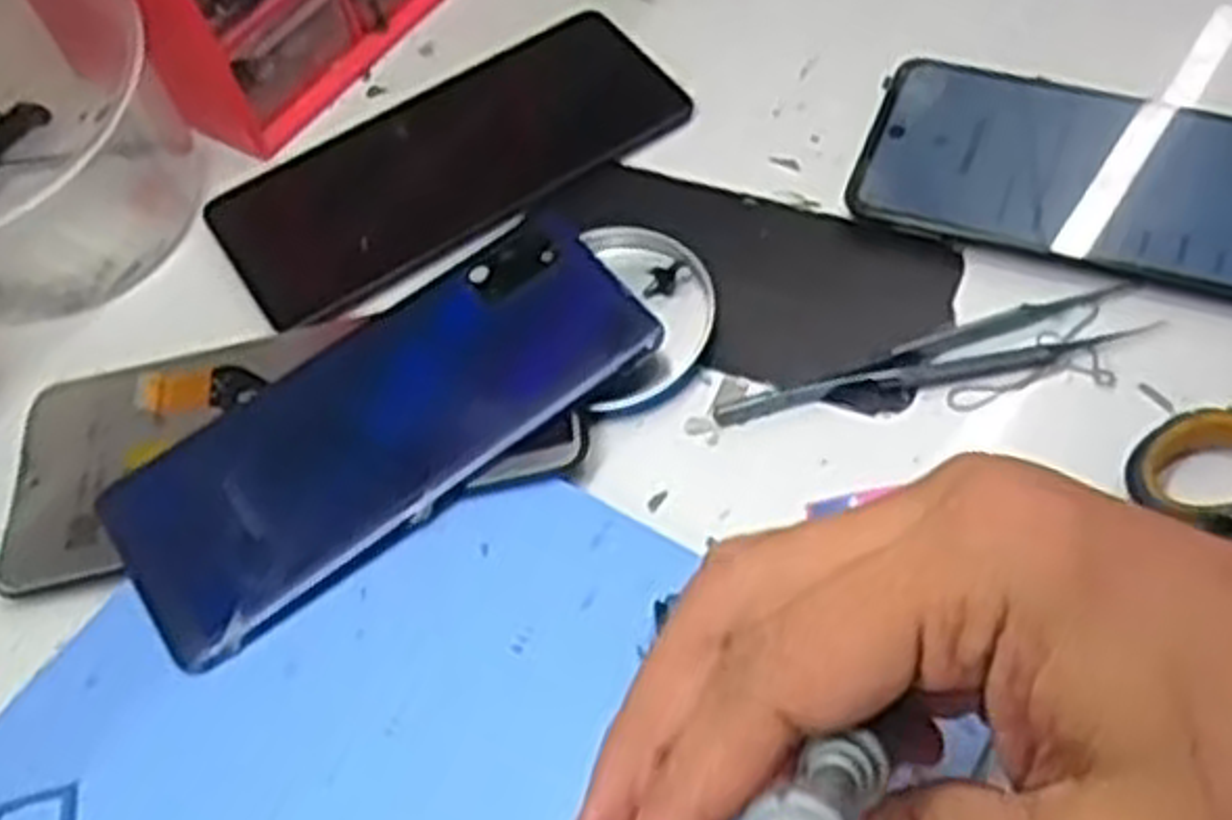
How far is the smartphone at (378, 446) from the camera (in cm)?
39.6
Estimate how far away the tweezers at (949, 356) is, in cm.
40.9
